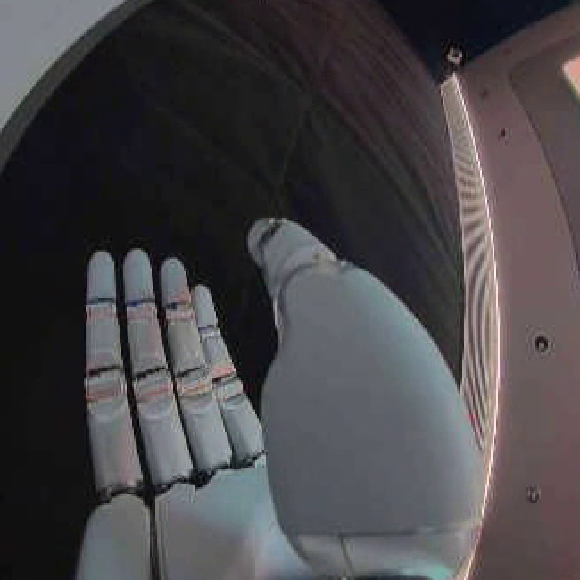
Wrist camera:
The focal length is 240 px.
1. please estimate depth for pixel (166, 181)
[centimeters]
Approx. 50.4 centimeters
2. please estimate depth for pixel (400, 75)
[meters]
Approx. 1.462 meters
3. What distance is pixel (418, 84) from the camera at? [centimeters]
Approx. 167.8 centimeters
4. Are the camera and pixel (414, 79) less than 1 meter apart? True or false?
False
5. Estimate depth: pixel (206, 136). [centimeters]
Approx. 57.5 centimeters
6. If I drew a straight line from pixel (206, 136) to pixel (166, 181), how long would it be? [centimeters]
Approx. 15.6 centimeters
